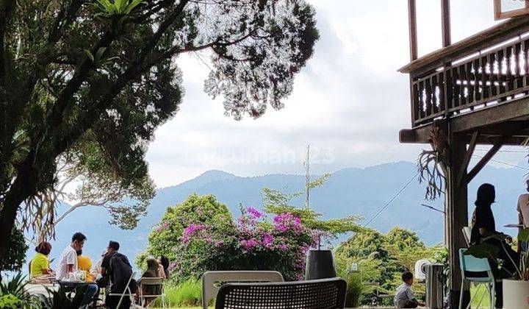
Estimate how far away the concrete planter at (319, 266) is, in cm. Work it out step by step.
Opposite edges: (305, 268), (335, 268)
Physical size ≈ 27.2 cm
Size in pixels = 335 - 305 = 30 px
Focal length ≈ 680 px
Distance = focal length · physical size / size in pixels = 680 · 27.2 / 30 = 616.5 cm
